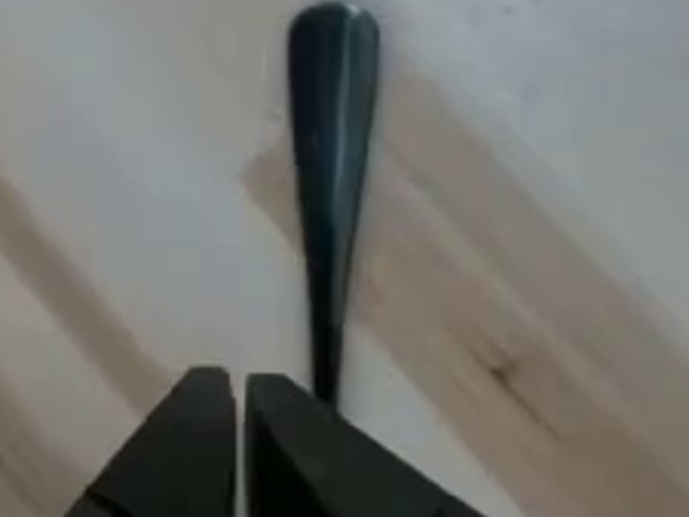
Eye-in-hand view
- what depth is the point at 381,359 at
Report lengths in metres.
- Roughly 0.189 metres from the viewpoint.
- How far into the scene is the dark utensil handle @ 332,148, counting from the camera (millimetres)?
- Estimated at 186 millimetres.
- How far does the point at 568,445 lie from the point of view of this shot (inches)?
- 7.5 inches from the camera.
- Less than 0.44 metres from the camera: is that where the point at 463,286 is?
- yep
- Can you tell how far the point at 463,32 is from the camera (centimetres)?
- The depth is 18.8 centimetres.
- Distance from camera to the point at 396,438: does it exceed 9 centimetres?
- yep
